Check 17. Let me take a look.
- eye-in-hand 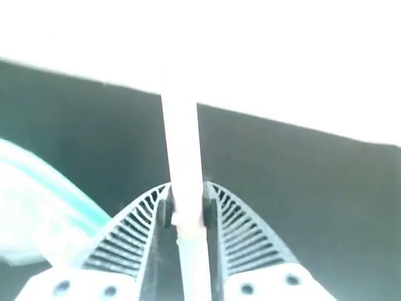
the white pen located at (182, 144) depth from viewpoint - 12 cm
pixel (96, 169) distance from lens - 38 cm
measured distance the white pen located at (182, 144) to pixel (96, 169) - 30 cm
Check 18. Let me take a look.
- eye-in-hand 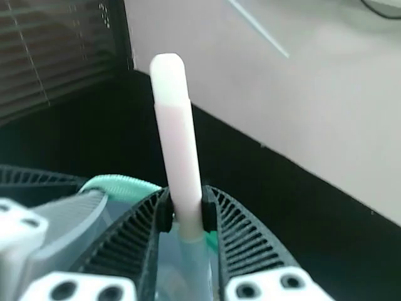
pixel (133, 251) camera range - 9 cm
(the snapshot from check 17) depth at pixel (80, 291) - 7 cm
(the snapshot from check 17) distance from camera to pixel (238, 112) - 43 cm
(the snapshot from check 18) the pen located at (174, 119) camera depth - 11 cm
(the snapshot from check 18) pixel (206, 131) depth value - 48 cm
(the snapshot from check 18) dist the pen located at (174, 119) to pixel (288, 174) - 33 cm
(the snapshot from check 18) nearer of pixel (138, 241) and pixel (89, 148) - Pixel (138, 241)
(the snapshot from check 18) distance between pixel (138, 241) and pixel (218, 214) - 3 cm
